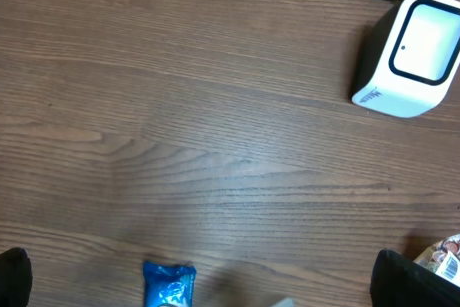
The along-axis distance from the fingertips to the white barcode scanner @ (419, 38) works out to 31.1 cm.
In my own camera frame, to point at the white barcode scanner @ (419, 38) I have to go up.
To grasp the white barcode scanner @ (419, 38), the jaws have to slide right.
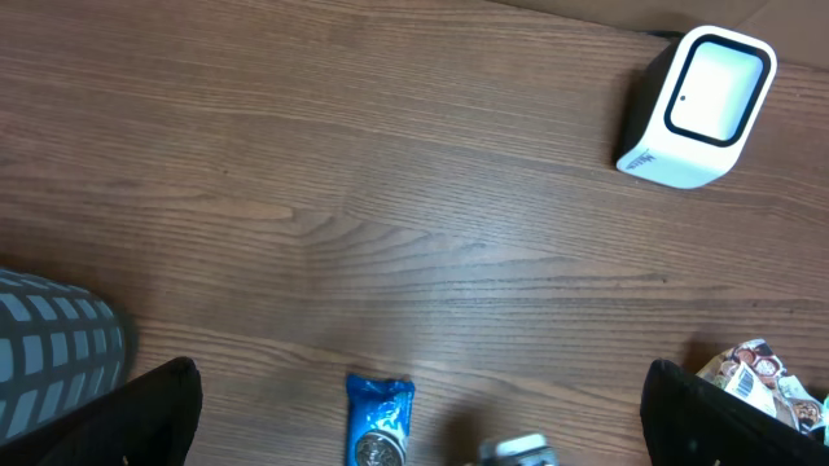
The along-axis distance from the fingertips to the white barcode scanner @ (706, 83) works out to 31.1 cm.
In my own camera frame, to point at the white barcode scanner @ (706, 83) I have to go up.
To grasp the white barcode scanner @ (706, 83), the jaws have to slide right.
